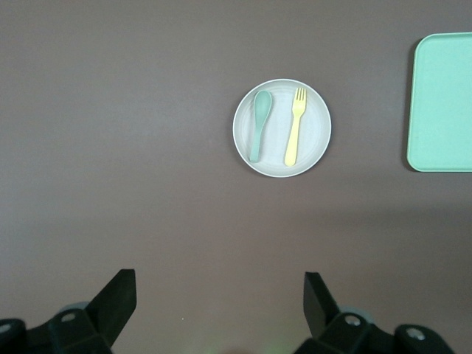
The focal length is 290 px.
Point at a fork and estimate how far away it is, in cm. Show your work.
Pixel: (299, 106)
Edge pixels: (290, 166), (301, 88)
Size in pixels = sqrt((301 - 290)**2 + (166 - 88)**2) = 79 px
Physical size ~ 16.2 cm
Depth = focal length * physical size / size in pixels = 290 * 16.2 / 79 = 59.5 cm
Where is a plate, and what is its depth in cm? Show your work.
Pixel: (315, 123)
Edge pixels: (282, 79), (282, 177)
Size in pixels = 177 - 79 = 98 px
Physical size ~ 20.3 cm
Depth = focal length * physical size / size in pixels = 290 * 20.3 / 98 = 60.1 cm
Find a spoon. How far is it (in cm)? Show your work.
Pixel: (262, 99)
Edge pixels: (258, 160), (263, 91)
Size in pixels = sqrt((263 - 258)**2 + (160 - 91)**2) = 69 px
Physical size ~ 14.3 cm
Depth = focal length * physical size / size in pixels = 290 * 14.3 / 69 = 60.1 cm
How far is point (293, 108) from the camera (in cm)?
59.1
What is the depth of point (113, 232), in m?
0.672
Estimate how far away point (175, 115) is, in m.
0.622
